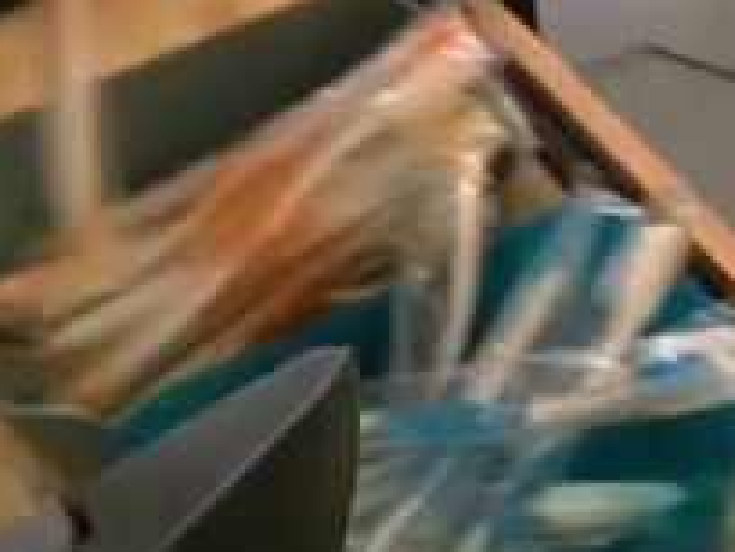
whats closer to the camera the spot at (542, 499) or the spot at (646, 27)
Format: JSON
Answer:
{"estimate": "spot at (542, 499)"}
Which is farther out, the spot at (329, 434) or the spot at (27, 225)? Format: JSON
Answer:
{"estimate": "spot at (27, 225)"}
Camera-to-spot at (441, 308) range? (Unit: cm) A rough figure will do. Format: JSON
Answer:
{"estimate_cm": 38}
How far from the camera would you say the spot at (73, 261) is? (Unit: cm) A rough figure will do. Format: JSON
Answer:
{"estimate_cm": 45}
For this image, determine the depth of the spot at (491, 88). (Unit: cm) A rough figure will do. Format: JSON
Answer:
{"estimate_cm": 41}
